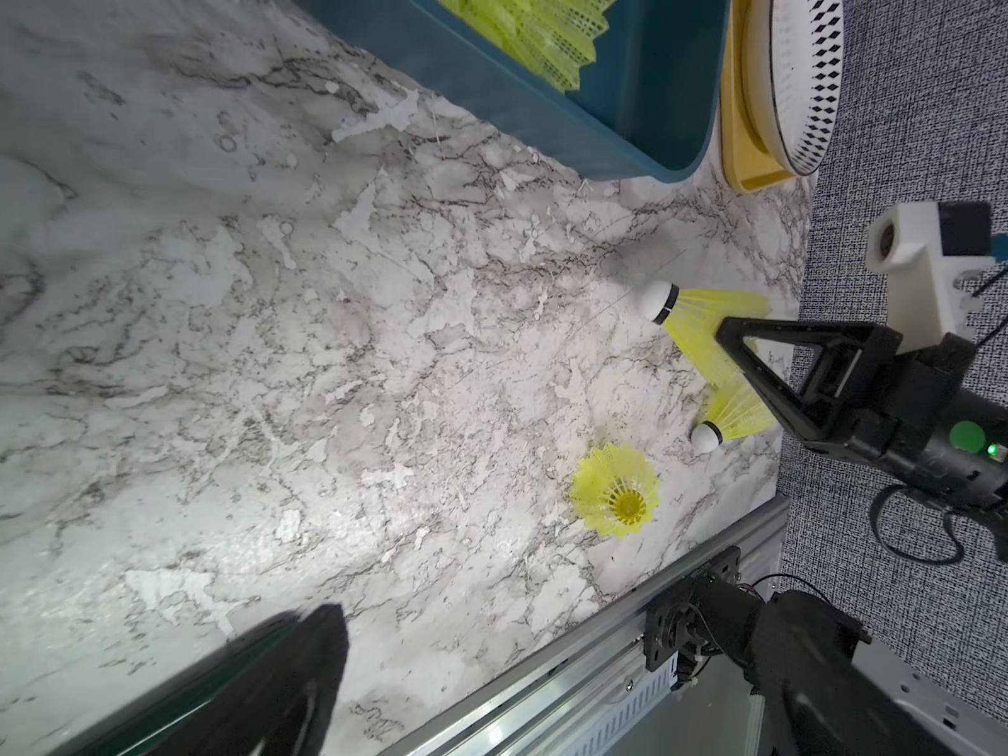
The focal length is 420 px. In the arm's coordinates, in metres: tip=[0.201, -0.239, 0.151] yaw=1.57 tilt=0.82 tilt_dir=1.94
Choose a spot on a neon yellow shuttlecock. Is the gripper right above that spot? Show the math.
Neon yellow shuttlecock: pixel (616, 484)
Spot straight below the gripper: (327, 458)
Gap right in the image ≈ 0.195 m
Gap up in the image ≈ -0.067 m
Image right, in the arm's axes = (cos(yaw), sin(yaw)) = (cos(1.57), sin(1.57)) = (0.001, 1.000)
Image up, in the arm's axes = (-sin(yaw), cos(yaw)) = (-1.000, 0.001)
Move = gap right × image right + gap up × image up = 0.195 × (0.001, 1.000) + (-0.067) × (-1.000, 0.001) = (0.067, 0.195) m
Target = tip + move = (0.201, -0.239) + (0.067, 0.195) = (0.268, -0.044) m
Distance to move = √(0.067² + 0.195²) = 0.206 m
Lined up (within 0.02 m)? 0.206 ≥ 0.02, so no
